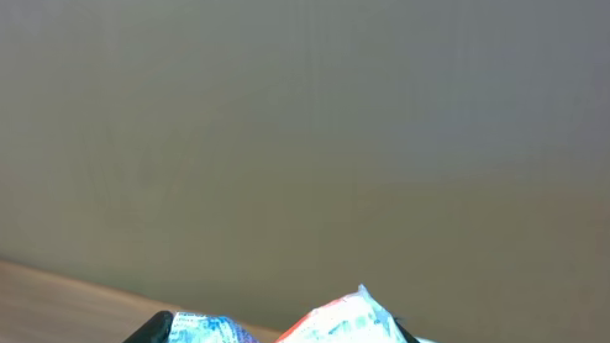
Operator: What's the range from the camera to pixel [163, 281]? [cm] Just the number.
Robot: 38.2
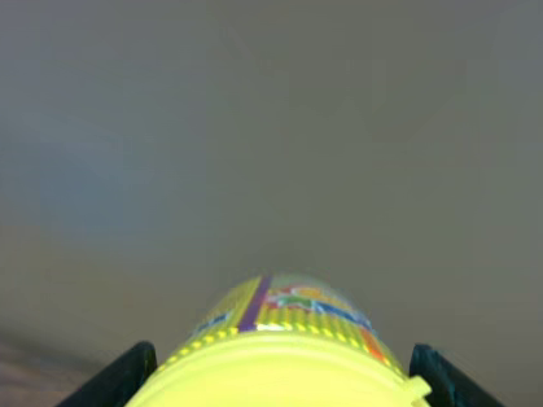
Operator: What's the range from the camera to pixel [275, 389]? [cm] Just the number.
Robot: 5.6
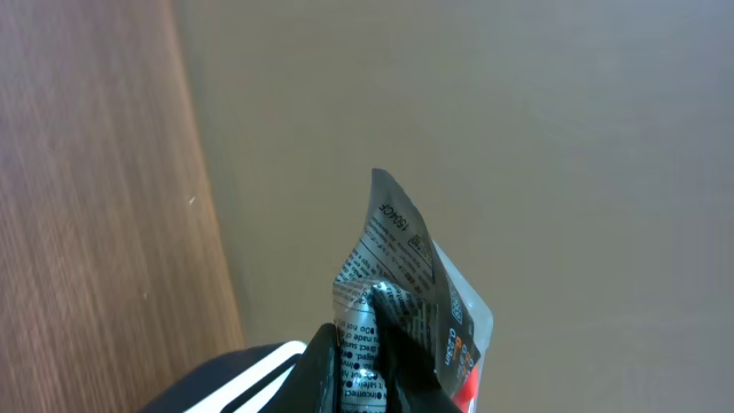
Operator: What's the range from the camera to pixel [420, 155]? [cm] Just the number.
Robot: 33.6
